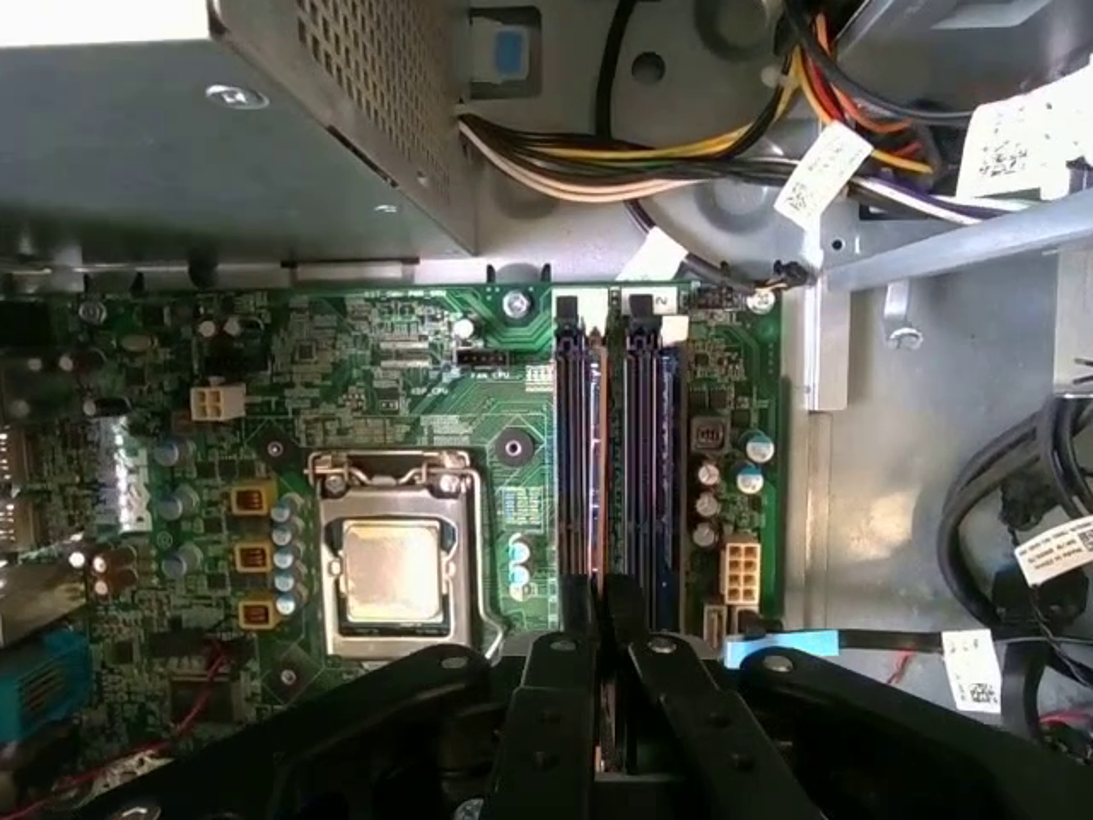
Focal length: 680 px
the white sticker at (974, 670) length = 0.02 metres
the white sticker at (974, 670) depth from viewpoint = 0.19 metres
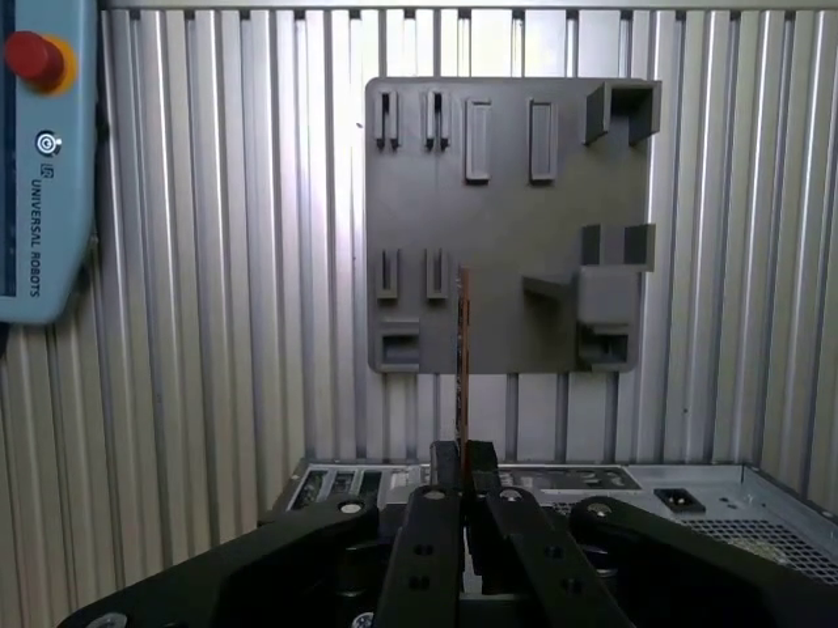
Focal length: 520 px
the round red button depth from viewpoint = 0.32 metres
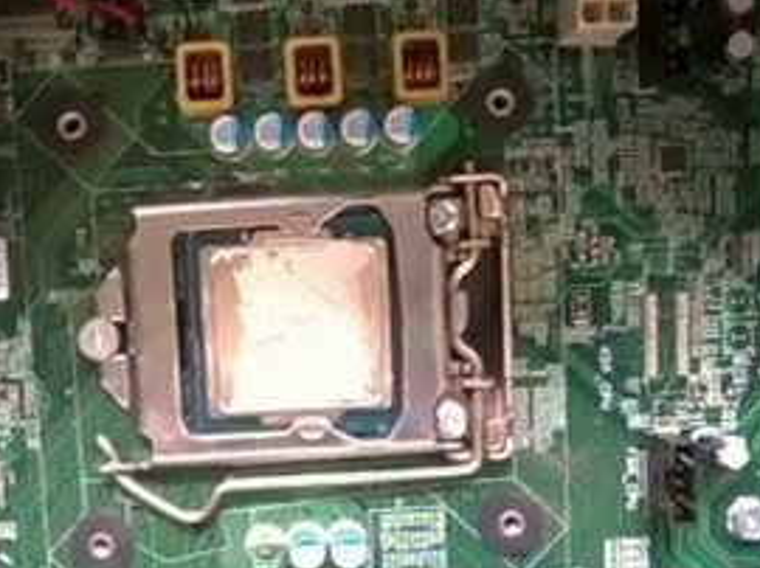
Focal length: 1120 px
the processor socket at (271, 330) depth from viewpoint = 0.19 metres
